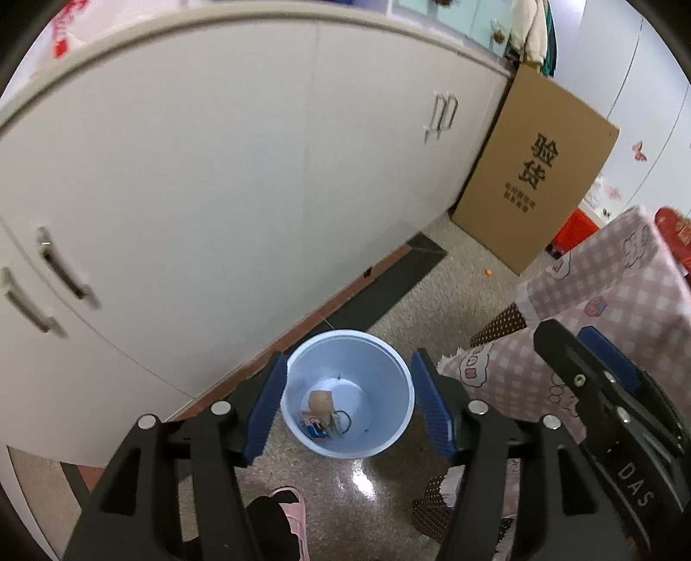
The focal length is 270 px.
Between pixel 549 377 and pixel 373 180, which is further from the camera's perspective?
pixel 373 180

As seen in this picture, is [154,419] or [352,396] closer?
[154,419]

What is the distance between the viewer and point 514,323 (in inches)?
16.27

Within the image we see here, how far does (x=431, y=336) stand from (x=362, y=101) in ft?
2.280

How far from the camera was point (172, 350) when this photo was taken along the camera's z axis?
388mm

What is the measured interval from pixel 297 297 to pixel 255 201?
328 mm

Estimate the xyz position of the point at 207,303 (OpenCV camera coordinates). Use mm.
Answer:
(-228, 24, 396)

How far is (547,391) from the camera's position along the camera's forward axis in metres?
0.225

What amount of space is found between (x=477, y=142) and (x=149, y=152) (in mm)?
1031

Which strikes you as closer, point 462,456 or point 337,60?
point 462,456

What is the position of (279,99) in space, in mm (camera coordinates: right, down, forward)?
(-78, -220, 245)

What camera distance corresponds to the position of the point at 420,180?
0.694 meters

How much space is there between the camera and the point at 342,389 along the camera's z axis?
0.668m

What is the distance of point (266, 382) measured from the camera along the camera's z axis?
0.306ft

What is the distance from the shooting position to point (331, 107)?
307 mm

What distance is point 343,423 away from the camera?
24.15 inches

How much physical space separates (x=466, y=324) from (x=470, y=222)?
522 mm

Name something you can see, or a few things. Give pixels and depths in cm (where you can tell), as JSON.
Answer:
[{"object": "pale blue bin", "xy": [402, 414], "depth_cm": 43.9}, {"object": "white cabinet", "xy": [216, 173], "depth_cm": 25.9}, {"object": "pink checked cloth", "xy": [613, 285]}]
